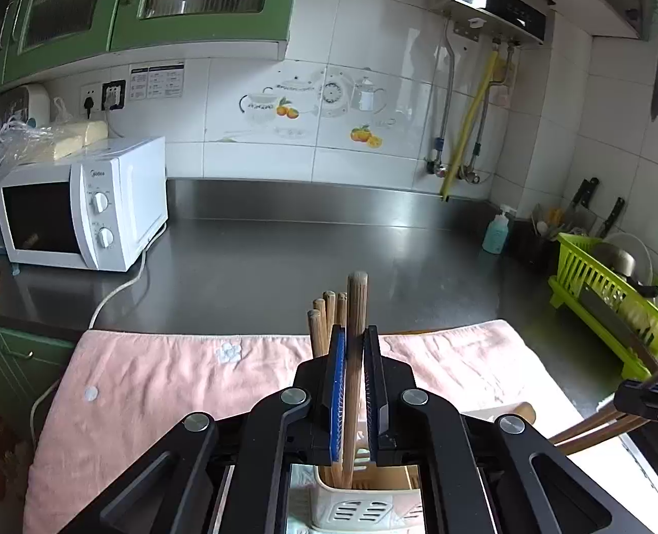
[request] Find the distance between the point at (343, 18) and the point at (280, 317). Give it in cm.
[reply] 80.3
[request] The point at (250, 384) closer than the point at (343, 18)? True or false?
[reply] true
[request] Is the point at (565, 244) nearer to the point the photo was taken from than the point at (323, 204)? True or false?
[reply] true
